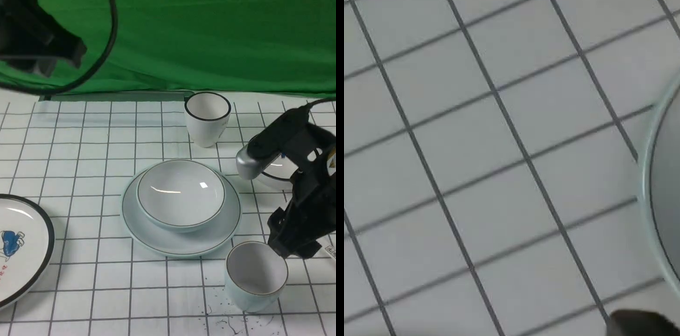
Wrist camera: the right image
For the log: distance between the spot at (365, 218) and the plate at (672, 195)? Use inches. It's about 5.7 in.
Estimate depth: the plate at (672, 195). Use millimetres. Its depth is about 373 mm.
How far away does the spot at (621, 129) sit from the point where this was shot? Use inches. The spot at (621, 129) sits about 15.5 in away.
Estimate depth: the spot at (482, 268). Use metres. The spot at (482, 268) sits about 0.377 m away.
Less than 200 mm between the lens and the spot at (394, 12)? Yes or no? no
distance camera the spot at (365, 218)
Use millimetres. 380 mm or so.
